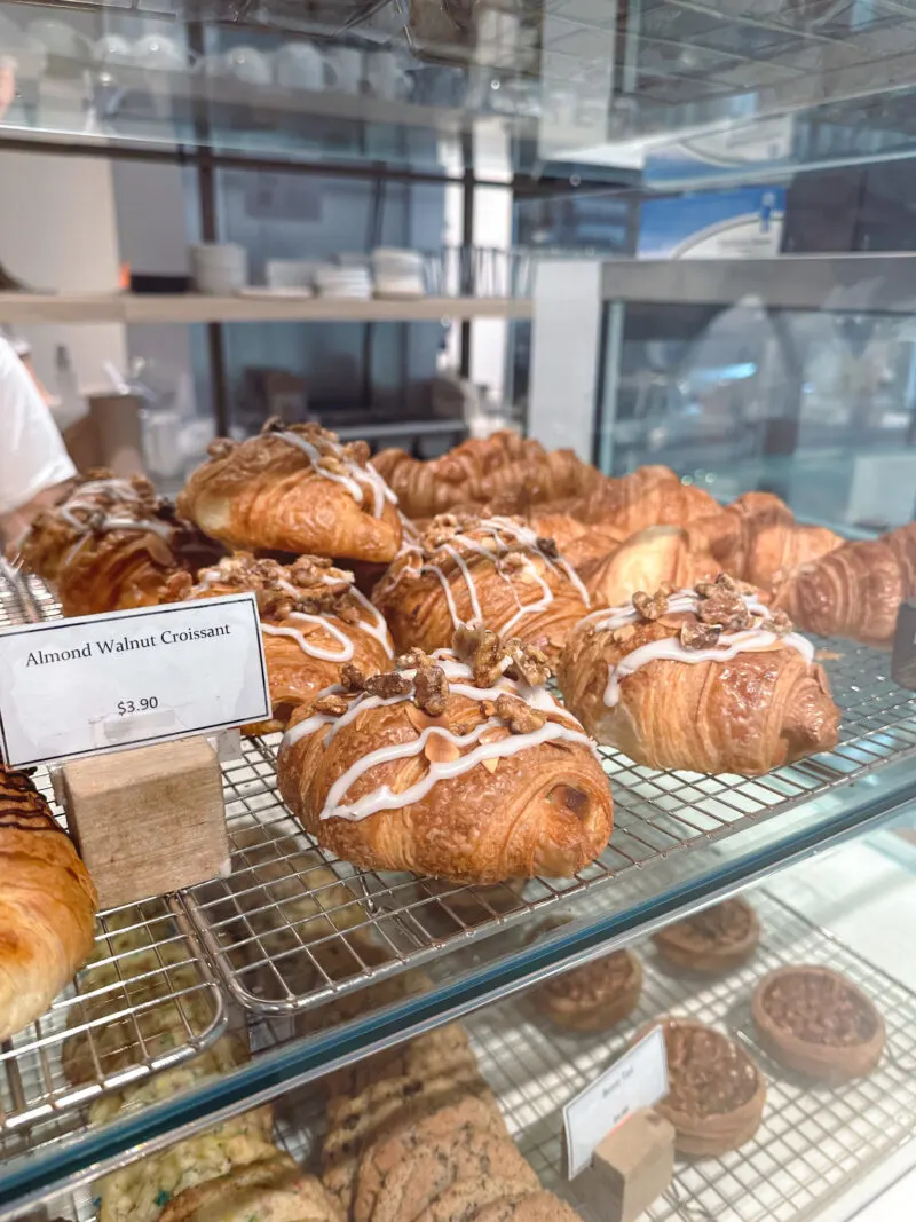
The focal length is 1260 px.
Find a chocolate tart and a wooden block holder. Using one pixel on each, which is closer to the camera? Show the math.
Chocolate tart: pixel (709, 1088), depth ≈ 66.4 cm
Wooden block holder: pixel (148, 818), depth ≈ 45.4 cm
Compare the depths: 45.4 < 66.4
Answer: wooden block holder
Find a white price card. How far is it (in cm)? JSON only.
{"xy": [615, 1098], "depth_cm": 61.4}
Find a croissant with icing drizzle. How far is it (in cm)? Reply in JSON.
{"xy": [449, 767], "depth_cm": 48.5}
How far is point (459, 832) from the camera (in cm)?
47.6
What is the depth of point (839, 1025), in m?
0.702
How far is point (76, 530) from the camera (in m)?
0.710
